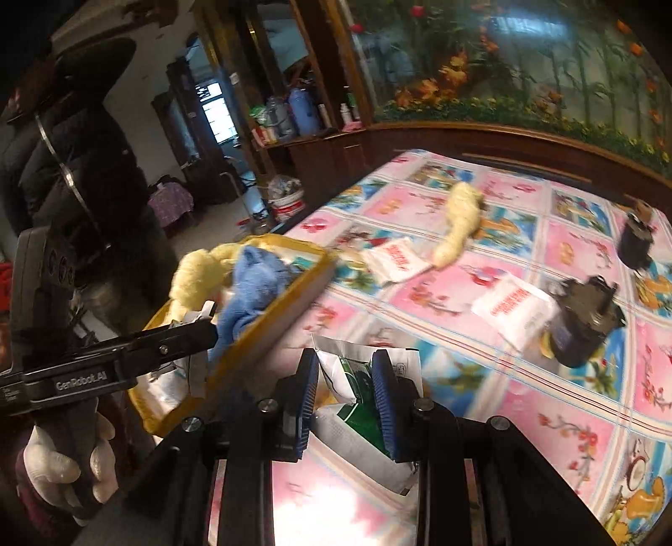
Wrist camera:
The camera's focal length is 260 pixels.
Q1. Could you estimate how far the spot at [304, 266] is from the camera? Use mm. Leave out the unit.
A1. 334

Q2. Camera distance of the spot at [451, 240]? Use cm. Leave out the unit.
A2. 29.7

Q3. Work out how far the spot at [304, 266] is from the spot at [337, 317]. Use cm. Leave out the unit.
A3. 8.9

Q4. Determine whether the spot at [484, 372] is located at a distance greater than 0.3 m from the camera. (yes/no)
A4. no

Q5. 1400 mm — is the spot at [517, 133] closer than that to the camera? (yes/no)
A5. yes

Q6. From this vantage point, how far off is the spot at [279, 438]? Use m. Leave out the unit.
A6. 0.069

